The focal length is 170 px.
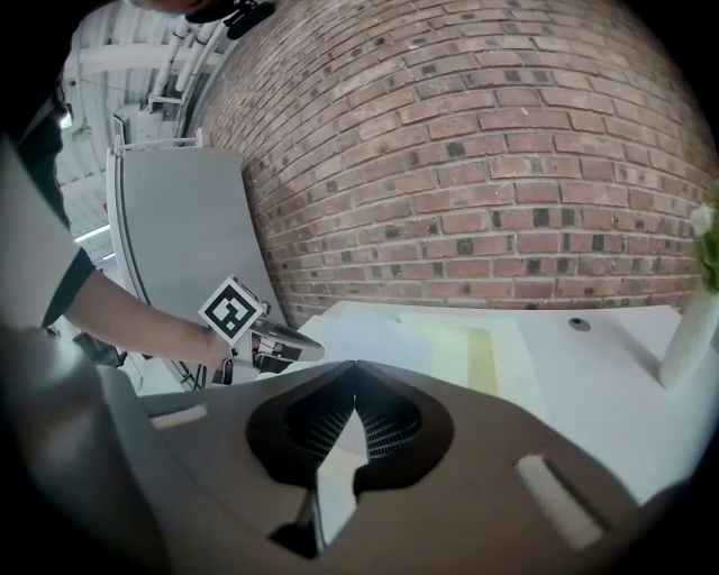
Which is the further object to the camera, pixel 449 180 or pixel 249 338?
pixel 449 180

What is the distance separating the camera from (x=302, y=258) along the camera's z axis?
0.69m

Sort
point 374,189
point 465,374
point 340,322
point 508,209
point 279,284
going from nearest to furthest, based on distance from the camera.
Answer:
point 465,374 → point 508,209 → point 374,189 → point 340,322 → point 279,284

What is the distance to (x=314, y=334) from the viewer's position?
470 mm

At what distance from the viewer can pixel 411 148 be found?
0.35 meters

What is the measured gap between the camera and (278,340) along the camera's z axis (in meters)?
0.23

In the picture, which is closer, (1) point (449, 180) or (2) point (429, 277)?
(1) point (449, 180)

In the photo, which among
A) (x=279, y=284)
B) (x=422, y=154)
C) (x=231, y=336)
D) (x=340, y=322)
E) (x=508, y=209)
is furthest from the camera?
(x=279, y=284)

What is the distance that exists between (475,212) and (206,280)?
0.89m

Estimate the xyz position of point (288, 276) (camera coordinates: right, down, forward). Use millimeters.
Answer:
(-347, -31, 794)

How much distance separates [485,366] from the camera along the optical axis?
23.9 centimetres

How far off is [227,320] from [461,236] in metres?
0.50

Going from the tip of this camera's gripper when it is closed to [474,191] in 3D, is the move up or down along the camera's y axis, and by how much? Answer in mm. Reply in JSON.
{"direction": "up", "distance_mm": 268}

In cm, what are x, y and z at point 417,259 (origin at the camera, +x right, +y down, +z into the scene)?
(16.4, -6.5, 46.0)

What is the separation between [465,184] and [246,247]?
824 millimetres

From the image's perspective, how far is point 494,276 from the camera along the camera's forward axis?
0.37 meters

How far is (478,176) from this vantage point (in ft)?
1.00

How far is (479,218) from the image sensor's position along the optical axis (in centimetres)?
34.2

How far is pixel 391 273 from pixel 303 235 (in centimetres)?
37.7

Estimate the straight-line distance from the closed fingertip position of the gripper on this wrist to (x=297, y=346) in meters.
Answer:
0.17

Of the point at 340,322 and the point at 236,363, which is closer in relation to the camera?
the point at 236,363

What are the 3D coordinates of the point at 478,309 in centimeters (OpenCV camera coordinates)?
(33.0, 7.3, 41.1)

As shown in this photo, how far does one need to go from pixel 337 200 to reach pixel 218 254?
1.685 feet

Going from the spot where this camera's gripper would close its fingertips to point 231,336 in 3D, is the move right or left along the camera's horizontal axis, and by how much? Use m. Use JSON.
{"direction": "left", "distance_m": 0.156}

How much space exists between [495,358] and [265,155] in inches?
39.92

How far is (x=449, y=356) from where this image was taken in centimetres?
29.2

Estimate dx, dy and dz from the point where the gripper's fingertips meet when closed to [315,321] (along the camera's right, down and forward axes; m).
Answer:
(-0.134, 0.072, 0.422)
